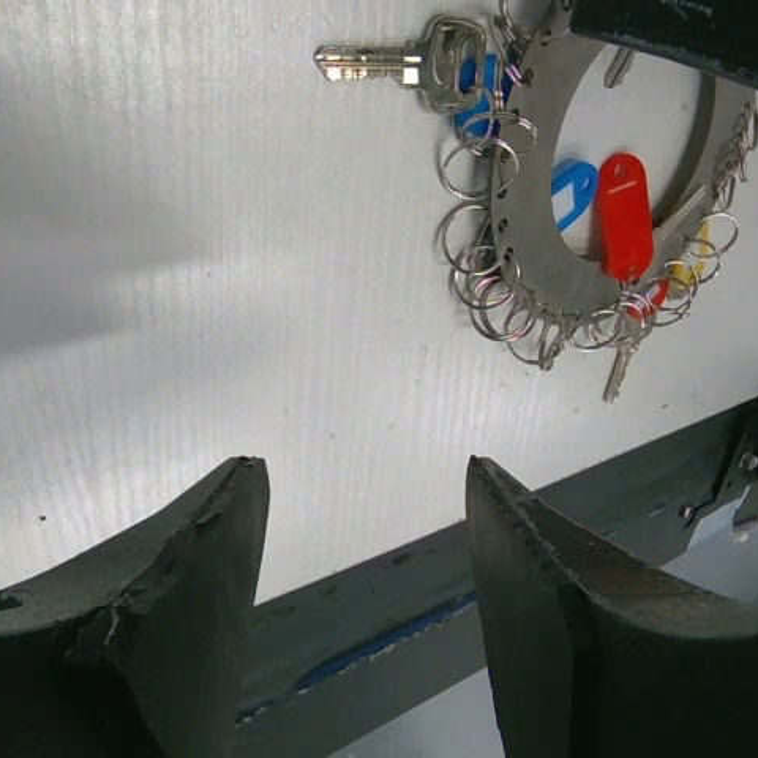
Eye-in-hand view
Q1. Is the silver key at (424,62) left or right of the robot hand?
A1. right

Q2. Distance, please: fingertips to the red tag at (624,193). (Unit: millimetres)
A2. approx. 177 millimetres

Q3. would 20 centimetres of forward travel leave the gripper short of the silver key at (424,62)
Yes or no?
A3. no

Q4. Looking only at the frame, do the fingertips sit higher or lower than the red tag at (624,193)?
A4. lower

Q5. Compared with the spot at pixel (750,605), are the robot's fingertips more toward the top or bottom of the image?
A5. top

